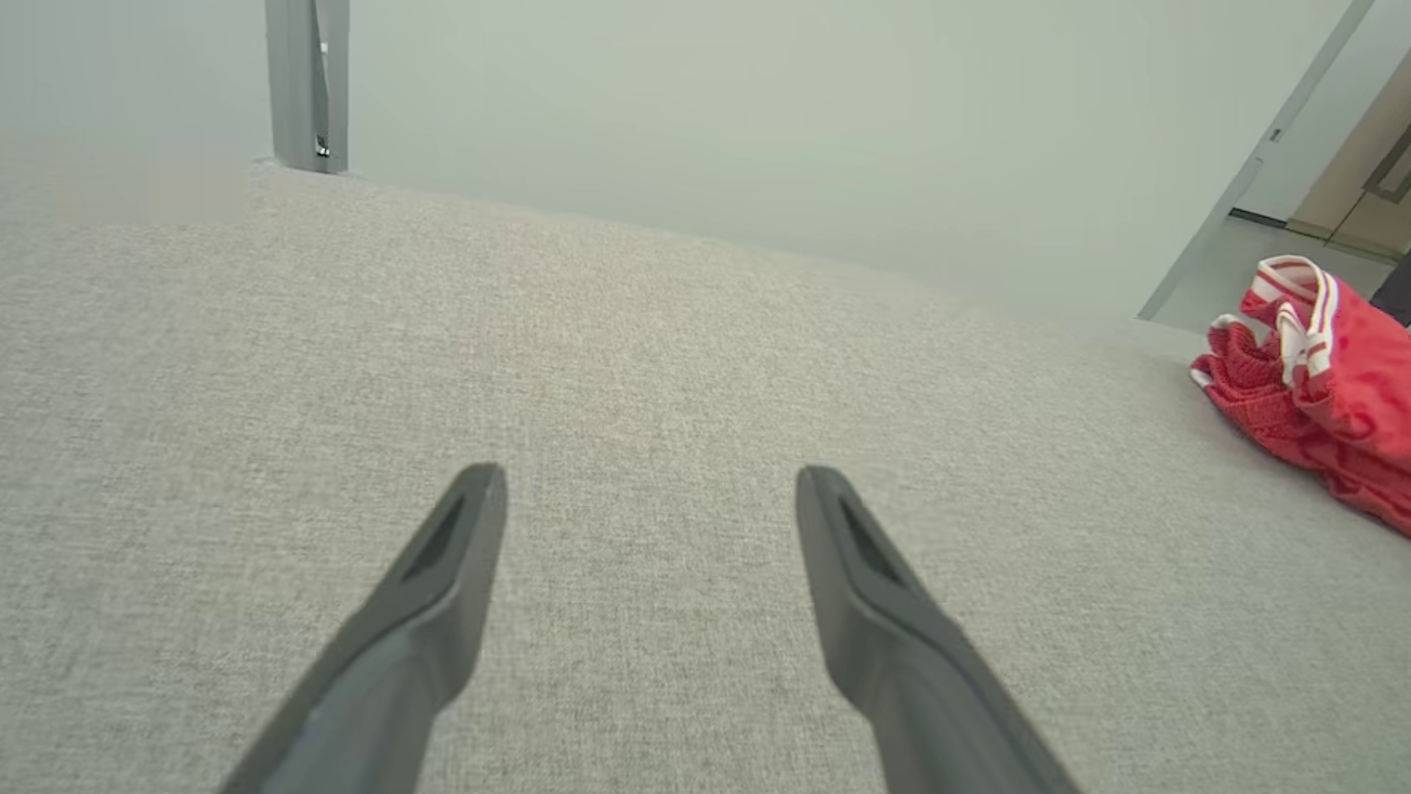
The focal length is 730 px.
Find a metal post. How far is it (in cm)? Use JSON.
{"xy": [304, 48], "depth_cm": 58.9}
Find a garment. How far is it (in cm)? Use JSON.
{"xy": [1398, 444], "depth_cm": 32.8}
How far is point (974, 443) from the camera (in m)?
0.30
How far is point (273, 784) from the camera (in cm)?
6.2
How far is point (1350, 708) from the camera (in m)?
0.24
